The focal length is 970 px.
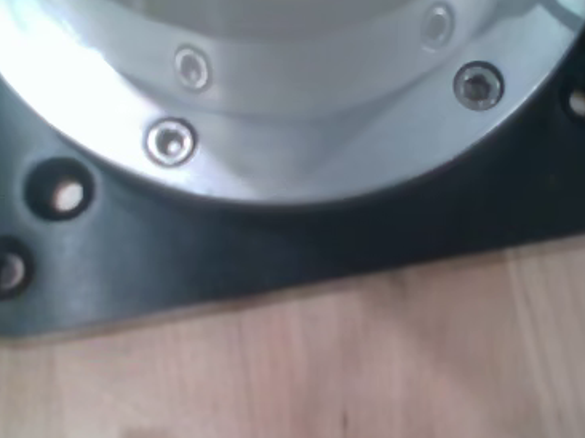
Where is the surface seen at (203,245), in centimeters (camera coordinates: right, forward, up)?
(-1.6, 17.7, -0.5)

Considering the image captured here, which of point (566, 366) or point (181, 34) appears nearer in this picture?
point (181, 34)

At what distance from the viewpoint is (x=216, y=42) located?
15.2cm

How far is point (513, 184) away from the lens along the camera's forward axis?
0.177 metres

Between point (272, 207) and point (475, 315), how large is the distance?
43mm

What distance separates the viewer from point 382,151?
0.168 meters

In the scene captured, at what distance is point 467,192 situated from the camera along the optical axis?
177 mm

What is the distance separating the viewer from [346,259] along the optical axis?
0.576 ft

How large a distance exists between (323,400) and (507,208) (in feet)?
0.159

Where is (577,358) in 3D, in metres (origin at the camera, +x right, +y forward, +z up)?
(0.052, 0.175, -0.025)

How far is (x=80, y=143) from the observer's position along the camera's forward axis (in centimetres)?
17.1

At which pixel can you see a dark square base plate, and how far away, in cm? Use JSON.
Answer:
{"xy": [314, 227], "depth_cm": 17.7}

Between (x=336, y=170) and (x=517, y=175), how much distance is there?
3.5 centimetres

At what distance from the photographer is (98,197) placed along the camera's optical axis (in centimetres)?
18.0

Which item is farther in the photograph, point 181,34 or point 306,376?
point 306,376

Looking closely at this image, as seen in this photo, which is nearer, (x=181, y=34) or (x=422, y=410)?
(x=181, y=34)

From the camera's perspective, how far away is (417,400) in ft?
0.574

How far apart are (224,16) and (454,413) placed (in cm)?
8.2

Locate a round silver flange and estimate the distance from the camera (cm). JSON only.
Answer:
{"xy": [298, 107], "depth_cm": 16.6}
